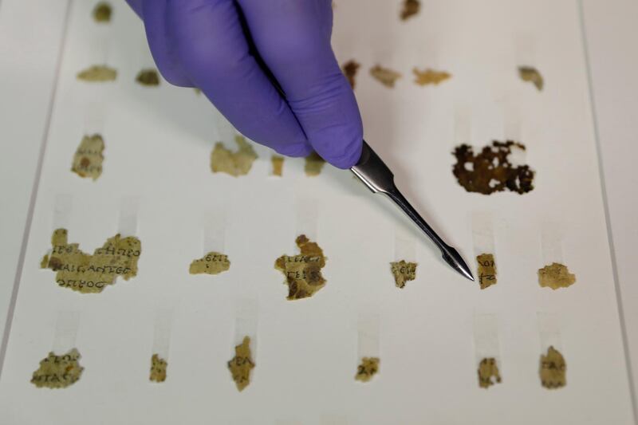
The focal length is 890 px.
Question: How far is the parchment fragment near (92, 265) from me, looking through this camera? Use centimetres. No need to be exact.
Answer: Approximately 30 centimetres.

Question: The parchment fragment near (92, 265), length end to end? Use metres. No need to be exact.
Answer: 0.03 metres, roughly.

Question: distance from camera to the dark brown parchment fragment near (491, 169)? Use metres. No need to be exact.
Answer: It's roughly 0.31 metres from the lens.

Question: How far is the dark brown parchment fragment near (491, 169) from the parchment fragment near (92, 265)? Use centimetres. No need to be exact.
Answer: Just about 14 centimetres.

